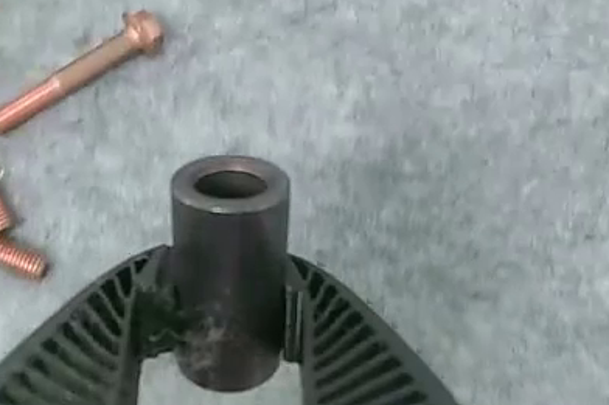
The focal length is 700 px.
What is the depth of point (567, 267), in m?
0.279
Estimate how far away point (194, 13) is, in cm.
30.3
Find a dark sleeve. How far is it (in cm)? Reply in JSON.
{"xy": [227, 225], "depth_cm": 11.3}
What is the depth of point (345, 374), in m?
0.100
